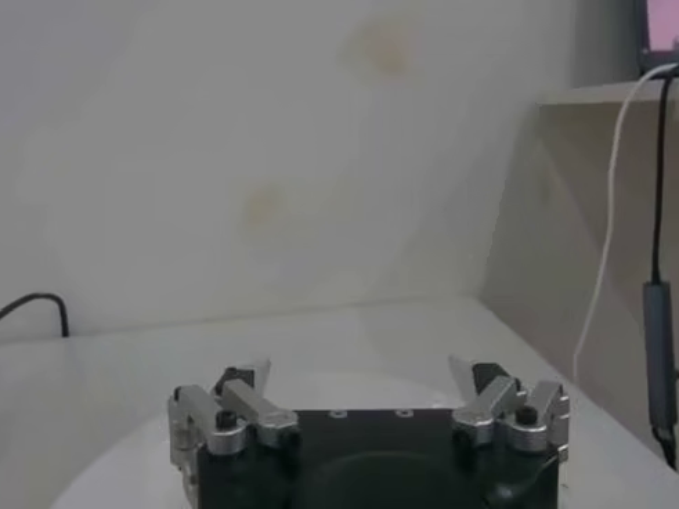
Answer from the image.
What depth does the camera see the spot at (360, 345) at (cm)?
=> Looks like 50.5 centimeters.
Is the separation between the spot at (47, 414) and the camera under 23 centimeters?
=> No.
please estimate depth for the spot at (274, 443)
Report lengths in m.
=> I'd estimate 0.143 meters.
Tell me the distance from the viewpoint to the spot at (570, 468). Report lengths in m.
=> 0.316 meters, roughly.
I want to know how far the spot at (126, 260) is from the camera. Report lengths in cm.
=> About 53.9 centimeters.
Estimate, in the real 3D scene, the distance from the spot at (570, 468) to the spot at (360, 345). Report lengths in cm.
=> They're about 24.0 centimeters apart.
